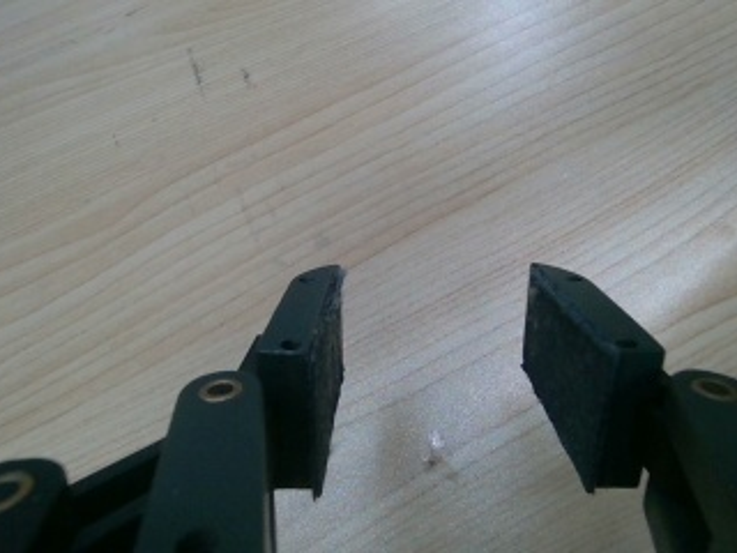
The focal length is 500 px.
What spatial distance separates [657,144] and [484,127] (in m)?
0.059

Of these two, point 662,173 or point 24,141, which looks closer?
point 662,173

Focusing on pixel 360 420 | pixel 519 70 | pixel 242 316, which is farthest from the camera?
pixel 519 70

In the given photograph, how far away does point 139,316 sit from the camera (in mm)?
174

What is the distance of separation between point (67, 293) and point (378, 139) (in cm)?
12.8

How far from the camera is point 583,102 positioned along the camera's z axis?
0.182 meters

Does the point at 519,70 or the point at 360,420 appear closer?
the point at 360,420

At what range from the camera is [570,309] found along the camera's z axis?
3.30 inches

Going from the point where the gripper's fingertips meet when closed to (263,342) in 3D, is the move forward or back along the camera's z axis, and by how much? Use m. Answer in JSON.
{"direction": "back", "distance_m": 0.036}

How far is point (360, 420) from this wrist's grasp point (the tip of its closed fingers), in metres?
0.047

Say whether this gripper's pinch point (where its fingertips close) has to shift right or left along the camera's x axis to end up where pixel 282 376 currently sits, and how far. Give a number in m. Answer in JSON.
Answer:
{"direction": "left", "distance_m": 0.026}

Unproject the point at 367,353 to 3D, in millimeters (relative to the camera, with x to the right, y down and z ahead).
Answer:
(0, 23, 151)

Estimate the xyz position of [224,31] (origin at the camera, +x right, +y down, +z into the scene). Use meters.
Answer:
(-0.071, -0.121, 0.247)

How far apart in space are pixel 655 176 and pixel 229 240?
0.148 m

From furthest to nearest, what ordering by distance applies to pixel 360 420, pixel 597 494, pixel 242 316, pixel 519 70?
pixel 519 70, pixel 242 316, pixel 360 420, pixel 597 494

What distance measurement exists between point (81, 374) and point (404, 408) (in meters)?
0.108

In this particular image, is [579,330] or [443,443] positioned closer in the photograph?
[579,330]

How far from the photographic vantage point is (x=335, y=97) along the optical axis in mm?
208

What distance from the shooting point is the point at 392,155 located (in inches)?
7.37

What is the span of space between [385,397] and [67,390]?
0.345ft

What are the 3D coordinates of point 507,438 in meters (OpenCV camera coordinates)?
(0.037, 0.043, 0.132)

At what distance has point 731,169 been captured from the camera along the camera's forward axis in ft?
0.516

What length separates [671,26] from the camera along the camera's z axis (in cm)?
19.2

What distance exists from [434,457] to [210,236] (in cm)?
11.1

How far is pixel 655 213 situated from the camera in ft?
0.509

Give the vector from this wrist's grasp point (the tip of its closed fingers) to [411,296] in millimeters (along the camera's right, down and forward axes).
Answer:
(1, -1, 45)

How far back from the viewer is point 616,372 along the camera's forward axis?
70mm
